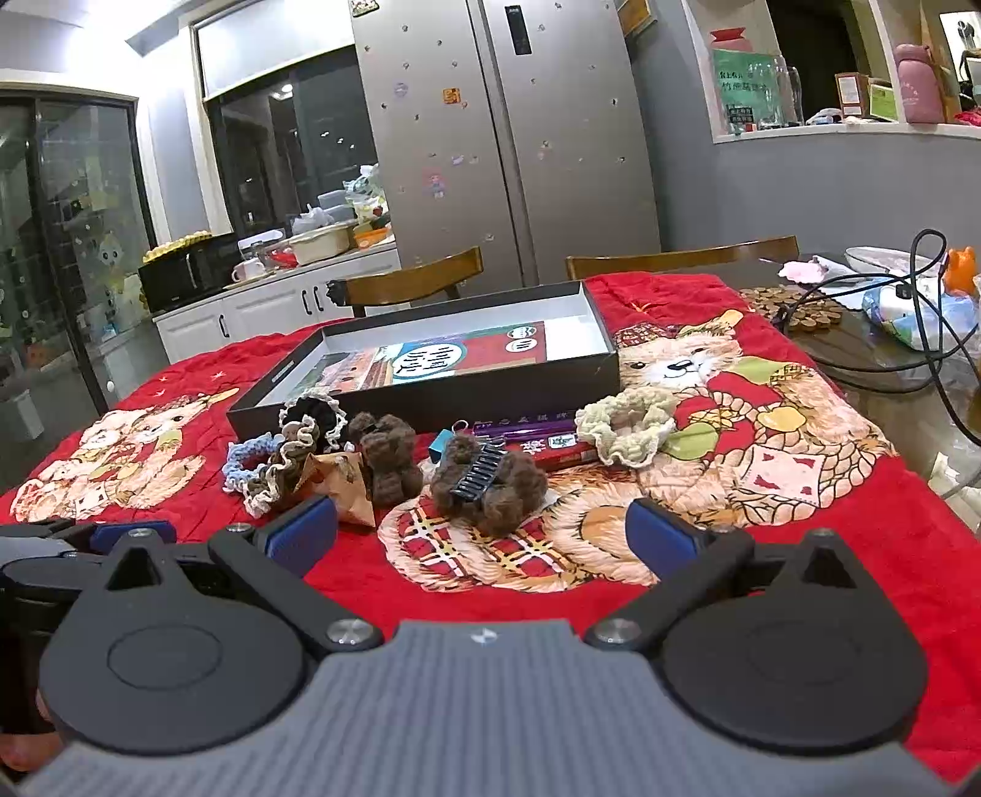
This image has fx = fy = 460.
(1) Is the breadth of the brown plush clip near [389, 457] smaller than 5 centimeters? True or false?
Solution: true
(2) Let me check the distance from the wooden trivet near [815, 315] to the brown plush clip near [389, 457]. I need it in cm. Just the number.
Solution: 46.7
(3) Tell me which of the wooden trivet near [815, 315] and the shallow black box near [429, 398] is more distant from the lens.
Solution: wooden trivet
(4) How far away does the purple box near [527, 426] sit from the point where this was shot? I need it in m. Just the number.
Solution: 0.298
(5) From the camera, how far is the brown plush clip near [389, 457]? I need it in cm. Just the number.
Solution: 26.1
